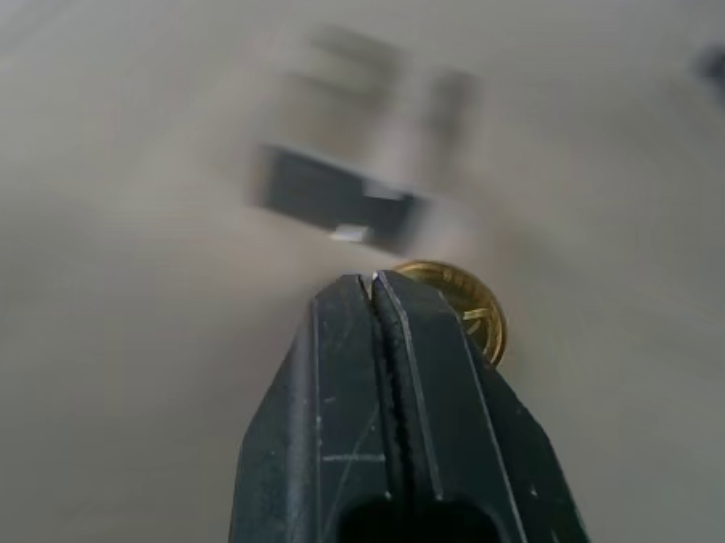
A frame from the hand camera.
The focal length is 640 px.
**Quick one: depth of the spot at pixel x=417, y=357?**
6.9 cm

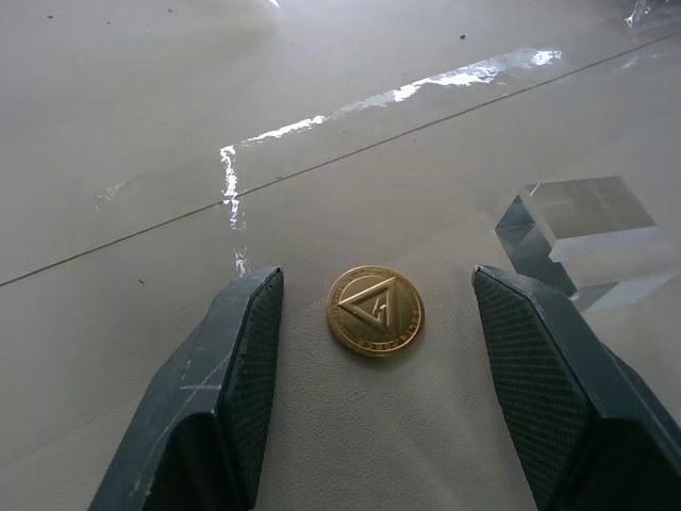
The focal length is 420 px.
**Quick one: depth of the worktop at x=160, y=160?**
13.0 cm

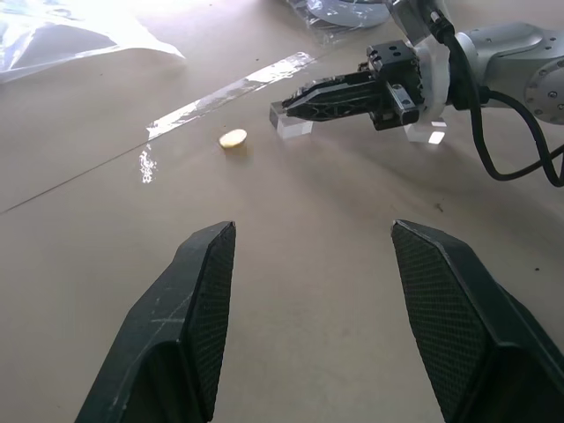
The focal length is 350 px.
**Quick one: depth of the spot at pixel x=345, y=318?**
21.0 cm

